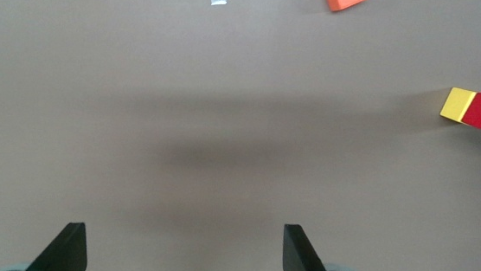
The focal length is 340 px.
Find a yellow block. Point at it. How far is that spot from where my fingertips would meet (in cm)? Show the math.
Where the fingertips would meet: pixel (185, 231), depth ≈ 16.4 cm
Yellow block: pixel (460, 97), depth ≈ 52.3 cm
Forward = object depth - fingertip depth = 52.3 - 16.4 = 35.9 cm
Right of the fingertips ≈ 41.0 cm
Down from the fingertips ≈ -7.4 cm
Total distance = √(forward² + right² + down²) = √(35.9² + 41.0² + (-7.4)²) = 55.0 cm
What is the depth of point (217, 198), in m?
0.612
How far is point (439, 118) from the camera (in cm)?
55.8
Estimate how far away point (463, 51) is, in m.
0.533
